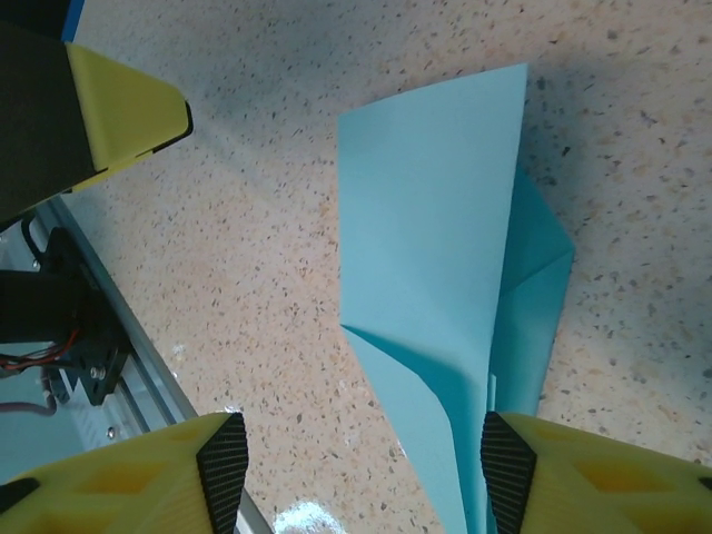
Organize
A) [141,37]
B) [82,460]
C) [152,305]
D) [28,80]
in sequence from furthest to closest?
[141,37] > [152,305] > [28,80] > [82,460]

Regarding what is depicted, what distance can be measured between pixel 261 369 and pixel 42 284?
0.800 feet

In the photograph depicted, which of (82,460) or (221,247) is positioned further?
(221,247)

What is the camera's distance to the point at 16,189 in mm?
123

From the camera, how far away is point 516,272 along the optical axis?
162 mm

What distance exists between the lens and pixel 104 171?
13.2 cm

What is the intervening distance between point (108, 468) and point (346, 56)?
0.22m

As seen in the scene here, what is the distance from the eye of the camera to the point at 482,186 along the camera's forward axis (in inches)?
5.72

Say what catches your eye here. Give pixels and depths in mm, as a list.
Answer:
- folded paper (434, 245): 164 mm
- rail (149, 353): 331 mm

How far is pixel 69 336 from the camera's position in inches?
14.75

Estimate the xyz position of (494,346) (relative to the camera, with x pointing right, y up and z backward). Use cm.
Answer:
(5.0, -2.8, -16.0)

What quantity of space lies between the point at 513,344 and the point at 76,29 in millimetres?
571

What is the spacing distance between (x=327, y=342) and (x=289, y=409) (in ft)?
0.15

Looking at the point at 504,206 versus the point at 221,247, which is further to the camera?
the point at 221,247

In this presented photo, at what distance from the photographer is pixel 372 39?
8.65 inches

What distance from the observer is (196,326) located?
0.29 m

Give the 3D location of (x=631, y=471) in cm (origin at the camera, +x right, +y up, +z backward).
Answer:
(4.2, -3.1, -6.7)

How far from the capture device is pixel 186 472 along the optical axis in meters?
0.07
